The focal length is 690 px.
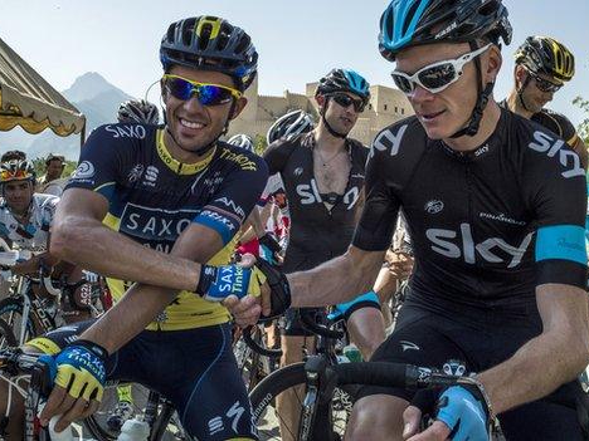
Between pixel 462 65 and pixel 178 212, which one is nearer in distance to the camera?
pixel 462 65

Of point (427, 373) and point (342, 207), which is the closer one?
point (427, 373)

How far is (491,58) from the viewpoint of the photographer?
2.71 metres

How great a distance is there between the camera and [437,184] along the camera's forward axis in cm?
274

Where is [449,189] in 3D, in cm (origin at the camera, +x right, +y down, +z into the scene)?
(61, -12, 271)

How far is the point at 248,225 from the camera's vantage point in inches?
296

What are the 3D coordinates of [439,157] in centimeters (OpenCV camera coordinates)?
(58, -25, 276)

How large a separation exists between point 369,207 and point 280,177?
3.47 m

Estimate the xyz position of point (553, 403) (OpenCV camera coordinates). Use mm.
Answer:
(938, 667, 2481)

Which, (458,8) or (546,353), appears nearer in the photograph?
(546,353)

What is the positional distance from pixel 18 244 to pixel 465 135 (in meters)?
5.88

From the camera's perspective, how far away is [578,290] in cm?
225

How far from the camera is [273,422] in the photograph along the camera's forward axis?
192 inches

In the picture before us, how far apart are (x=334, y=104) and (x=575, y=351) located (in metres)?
4.11

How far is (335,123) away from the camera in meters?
5.94

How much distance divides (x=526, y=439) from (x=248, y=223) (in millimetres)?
4787

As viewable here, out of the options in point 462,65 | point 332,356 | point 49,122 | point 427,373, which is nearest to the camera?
point 427,373

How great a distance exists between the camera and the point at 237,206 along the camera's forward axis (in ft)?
10.4

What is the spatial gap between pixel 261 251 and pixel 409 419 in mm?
6606

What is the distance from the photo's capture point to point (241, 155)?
3493 millimetres

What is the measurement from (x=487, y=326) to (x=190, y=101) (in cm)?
166

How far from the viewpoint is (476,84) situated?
8.47ft

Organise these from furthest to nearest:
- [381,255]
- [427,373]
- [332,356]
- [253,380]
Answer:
[253,380], [332,356], [381,255], [427,373]
